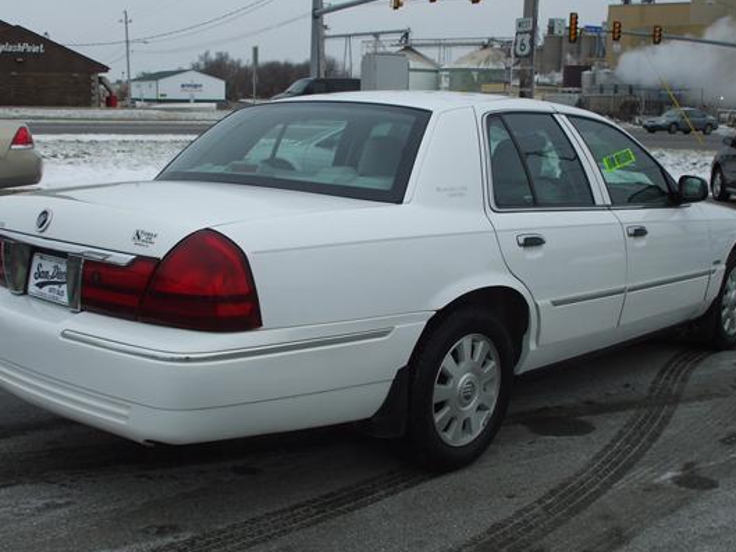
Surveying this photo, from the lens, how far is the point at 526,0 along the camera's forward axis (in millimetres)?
18161

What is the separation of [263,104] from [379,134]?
912 mm

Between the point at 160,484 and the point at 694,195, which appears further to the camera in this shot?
the point at 694,195

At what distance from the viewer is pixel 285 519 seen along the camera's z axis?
3.49 metres

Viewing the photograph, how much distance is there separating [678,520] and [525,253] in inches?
49.1

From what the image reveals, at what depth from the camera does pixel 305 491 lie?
3.74 meters

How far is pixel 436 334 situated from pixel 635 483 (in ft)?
3.55

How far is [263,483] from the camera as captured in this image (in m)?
3.81

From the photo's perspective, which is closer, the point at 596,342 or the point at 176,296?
the point at 176,296

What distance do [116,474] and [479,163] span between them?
1.99m

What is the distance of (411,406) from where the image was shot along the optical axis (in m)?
3.70

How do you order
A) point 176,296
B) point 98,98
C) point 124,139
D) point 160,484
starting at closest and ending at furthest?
point 176,296 → point 160,484 → point 124,139 → point 98,98

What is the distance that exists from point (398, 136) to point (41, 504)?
204 cm

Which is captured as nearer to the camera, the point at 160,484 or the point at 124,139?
the point at 160,484

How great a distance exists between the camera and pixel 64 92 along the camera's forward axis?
50.6m

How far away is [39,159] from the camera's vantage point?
11517 mm

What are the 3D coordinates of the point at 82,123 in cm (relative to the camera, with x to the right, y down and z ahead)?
(-1049, -563, 3457)

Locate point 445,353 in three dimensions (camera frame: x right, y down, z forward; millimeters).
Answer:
(309, 309, 3742)

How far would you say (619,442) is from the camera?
174 inches

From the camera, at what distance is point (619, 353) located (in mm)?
6060

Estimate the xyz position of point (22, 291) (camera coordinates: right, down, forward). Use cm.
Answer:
(-131, 6, 357)

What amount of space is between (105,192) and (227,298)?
1.00 m

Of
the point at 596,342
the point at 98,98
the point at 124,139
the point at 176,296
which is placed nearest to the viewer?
the point at 176,296
